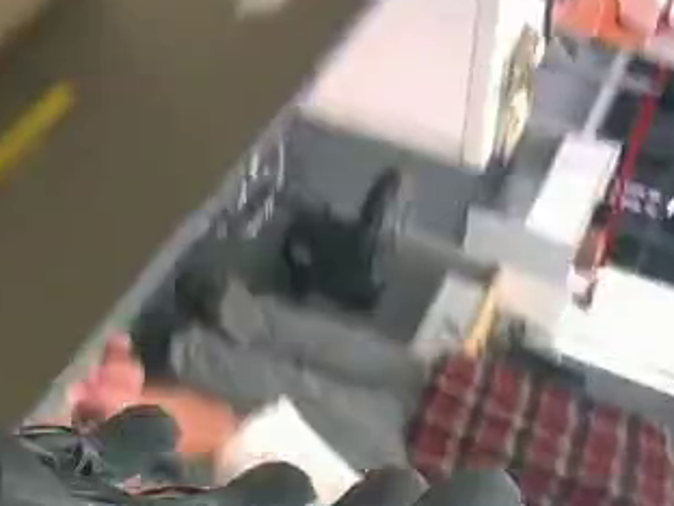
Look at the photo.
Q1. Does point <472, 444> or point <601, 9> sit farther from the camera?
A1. Point <472, 444>

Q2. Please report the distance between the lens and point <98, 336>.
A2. ~0.32m

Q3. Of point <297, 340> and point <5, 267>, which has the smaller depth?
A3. Point <5, 267>

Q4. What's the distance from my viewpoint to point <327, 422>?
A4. ~2.14m

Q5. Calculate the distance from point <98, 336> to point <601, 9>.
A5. ~0.54m

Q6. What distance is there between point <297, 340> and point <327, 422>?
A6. ~0.29m

